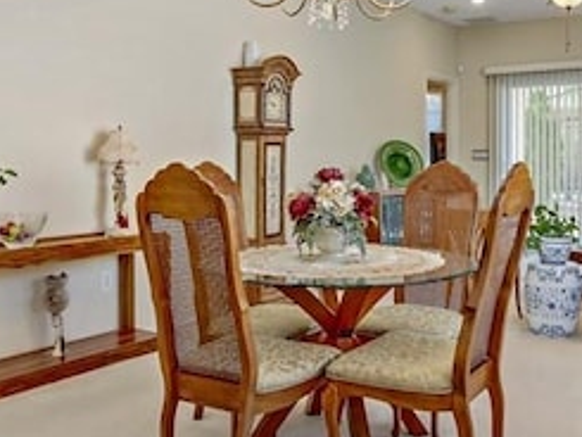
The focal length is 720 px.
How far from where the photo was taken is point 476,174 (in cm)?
831

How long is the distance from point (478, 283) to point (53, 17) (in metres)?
2.96

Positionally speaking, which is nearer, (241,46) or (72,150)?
(72,150)

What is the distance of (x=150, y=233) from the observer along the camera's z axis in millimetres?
2428

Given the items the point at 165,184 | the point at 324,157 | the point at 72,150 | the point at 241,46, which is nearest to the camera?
the point at 165,184

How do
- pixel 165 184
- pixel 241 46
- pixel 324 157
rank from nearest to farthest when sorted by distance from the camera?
pixel 165 184 → pixel 241 46 → pixel 324 157

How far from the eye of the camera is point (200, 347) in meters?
2.55

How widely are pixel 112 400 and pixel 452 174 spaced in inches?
78.9

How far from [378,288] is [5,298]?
7.64 ft

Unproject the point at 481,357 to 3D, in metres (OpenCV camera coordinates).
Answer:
(0.67, 0.48, 2.49)

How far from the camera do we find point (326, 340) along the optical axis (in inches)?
116

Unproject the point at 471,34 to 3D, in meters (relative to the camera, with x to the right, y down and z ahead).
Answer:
(2.12, -2.15, 8.09)

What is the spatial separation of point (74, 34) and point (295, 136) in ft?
6.99

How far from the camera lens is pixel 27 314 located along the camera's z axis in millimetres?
4151

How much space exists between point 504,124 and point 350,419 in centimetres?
616

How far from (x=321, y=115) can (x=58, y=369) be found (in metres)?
3.16

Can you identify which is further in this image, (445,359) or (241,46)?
(241,46)

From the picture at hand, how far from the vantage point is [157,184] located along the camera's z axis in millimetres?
2362

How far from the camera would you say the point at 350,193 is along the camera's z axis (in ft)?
9.84

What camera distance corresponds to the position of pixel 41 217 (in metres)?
3.91

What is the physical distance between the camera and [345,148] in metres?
6.47

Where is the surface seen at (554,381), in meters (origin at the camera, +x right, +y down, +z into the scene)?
(1.39, 0.84, 3.71)
